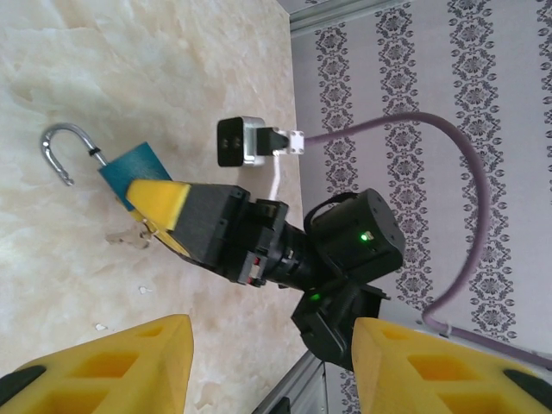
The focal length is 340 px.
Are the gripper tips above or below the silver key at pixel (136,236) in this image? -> In the image, the gripper tips are below the silver key at pixel (136,236).
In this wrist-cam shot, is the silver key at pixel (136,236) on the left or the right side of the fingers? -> My answer: left.
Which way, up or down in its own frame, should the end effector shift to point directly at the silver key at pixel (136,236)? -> Shift down.
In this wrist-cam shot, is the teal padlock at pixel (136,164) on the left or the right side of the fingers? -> My answer: left.
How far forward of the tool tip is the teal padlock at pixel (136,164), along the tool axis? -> Around 5.8in to go.
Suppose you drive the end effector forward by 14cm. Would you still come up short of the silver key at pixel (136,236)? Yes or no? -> yes
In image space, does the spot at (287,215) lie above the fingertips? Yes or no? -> Yes.
